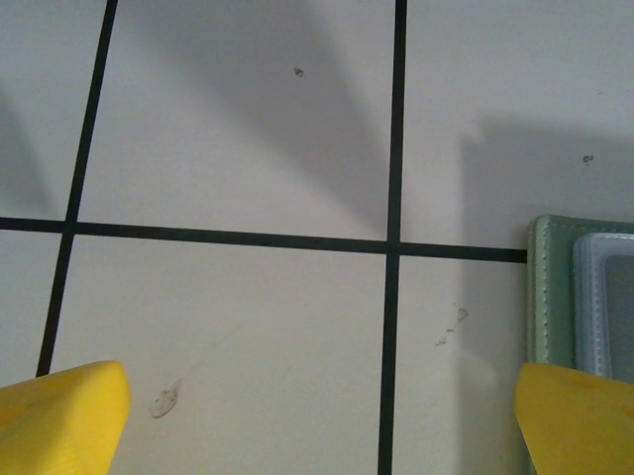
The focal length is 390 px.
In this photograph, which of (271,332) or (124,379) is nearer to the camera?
(124,379)

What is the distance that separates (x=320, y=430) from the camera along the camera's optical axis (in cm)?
10.8

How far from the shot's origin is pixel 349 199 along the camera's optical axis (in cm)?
11.9

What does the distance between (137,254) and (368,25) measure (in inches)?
4.14

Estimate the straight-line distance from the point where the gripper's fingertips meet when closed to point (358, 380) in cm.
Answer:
2.0

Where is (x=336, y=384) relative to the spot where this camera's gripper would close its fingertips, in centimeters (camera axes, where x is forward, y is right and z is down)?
(1.6, 0.5, 0.6)

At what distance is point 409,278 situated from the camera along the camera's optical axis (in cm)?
11.4

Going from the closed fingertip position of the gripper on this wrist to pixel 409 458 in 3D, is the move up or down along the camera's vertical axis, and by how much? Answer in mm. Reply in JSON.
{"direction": "down", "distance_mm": 25}

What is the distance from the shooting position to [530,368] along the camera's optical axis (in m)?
0.088

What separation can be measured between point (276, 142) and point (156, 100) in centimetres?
4.3

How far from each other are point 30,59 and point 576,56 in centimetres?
18.1

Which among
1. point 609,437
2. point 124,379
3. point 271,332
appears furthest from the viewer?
point 271,332

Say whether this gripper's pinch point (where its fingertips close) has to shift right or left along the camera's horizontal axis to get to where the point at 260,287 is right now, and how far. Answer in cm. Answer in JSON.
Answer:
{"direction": "left", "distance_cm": 1.8}

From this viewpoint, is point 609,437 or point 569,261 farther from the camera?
point 569,261

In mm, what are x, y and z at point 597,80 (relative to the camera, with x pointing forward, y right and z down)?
(123, 90, -51)

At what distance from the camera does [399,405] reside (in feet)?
0.355

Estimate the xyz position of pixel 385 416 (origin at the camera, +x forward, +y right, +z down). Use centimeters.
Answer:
(10.8, 2.0, 4.9)

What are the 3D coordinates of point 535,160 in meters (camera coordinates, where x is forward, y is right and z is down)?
(0.119, 0.067, -0.024)

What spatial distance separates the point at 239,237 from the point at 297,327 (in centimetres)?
3.2

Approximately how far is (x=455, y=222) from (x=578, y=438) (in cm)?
6.2

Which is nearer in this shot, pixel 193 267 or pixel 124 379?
pixel 124 379

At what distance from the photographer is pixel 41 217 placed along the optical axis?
0.122m

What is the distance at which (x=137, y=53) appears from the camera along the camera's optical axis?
0.131m

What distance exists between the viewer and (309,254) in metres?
0.117

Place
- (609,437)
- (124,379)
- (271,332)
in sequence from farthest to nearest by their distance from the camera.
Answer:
(271,332) > (124,379) > (609,437)

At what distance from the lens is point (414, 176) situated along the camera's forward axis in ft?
0.393

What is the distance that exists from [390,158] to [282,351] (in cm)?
6.6
